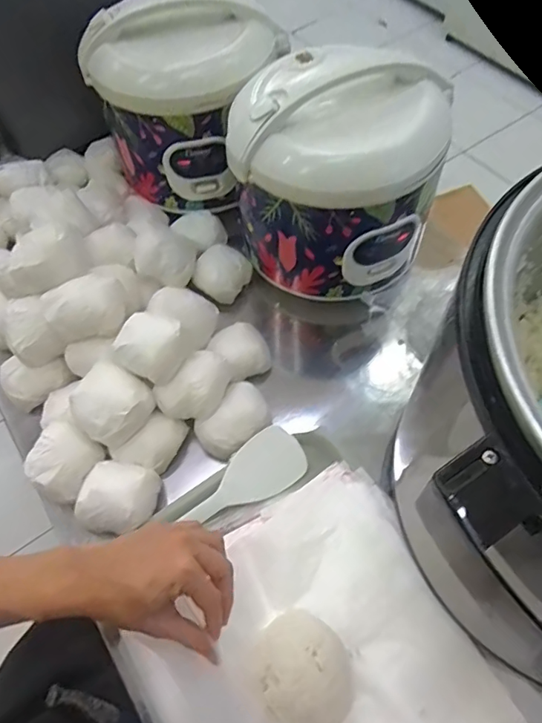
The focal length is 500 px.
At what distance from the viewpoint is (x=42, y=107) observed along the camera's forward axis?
95.3 centimetres

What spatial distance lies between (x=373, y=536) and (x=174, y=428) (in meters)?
0.251

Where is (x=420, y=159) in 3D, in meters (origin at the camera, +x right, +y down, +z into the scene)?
(0.154, -0.208, 0.519)

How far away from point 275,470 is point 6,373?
0.348 m

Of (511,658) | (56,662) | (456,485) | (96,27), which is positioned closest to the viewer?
(456,485)

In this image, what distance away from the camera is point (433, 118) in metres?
0.535

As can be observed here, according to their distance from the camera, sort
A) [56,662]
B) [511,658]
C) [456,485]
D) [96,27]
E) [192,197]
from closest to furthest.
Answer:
[456,485]
[511,658]
[56,662]
[96,27]
[192,197]

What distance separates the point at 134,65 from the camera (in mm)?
634

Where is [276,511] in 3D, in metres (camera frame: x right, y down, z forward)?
(0.006, 0.162, 0.546)

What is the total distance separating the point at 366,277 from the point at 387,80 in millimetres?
219

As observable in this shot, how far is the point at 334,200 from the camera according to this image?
0.527 meters

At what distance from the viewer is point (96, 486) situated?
1.751 ft

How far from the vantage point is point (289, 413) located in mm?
755

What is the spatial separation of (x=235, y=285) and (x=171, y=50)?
304 mm

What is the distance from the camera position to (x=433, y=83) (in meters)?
0.561

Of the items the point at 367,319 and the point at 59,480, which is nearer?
the point at 59,480

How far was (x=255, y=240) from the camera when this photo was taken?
63.6 centimetres

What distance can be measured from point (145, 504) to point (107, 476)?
2.03 inches

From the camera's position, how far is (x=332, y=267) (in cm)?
61.7

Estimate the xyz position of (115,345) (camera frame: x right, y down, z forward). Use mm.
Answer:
(-172, -18, 558)

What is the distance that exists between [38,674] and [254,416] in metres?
0.345

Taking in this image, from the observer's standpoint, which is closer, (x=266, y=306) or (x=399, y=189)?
(x=399, y=189)

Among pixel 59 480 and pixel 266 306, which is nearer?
pixel 59 480
